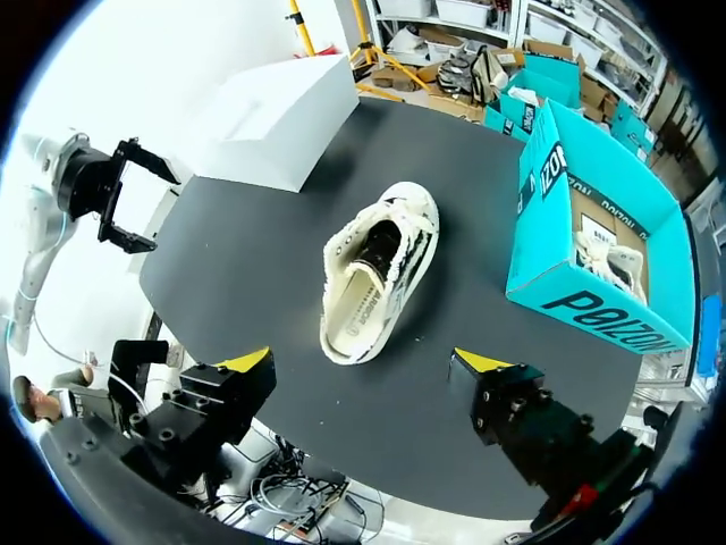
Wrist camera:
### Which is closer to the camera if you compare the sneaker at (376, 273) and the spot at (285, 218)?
sneaker at (376, 273)

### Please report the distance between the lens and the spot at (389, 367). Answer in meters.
0.296

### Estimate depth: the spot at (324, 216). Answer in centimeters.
38.2

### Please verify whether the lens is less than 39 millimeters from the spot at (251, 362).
no

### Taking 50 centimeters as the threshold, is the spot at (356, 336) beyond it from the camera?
no

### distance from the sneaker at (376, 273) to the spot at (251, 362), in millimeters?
180

